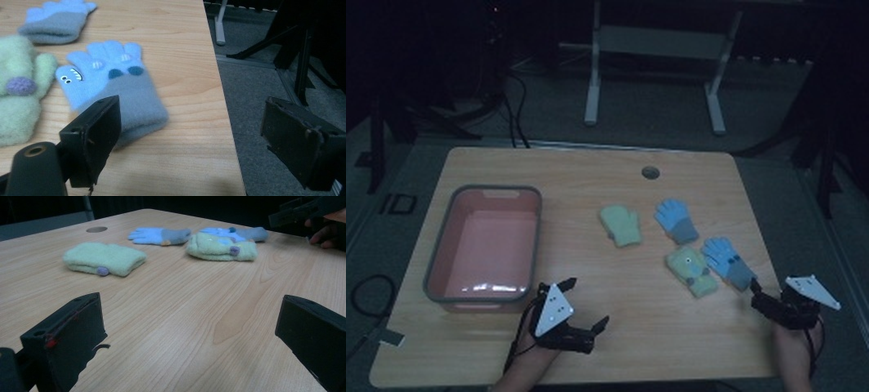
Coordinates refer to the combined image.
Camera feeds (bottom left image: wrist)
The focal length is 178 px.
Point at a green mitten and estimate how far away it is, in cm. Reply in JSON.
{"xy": [103, 258], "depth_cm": 25.8}
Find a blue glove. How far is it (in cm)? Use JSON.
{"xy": [159, 235], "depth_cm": 36.0}
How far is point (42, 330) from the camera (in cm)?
5.7
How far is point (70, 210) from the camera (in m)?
1.574
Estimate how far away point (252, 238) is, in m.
0.349
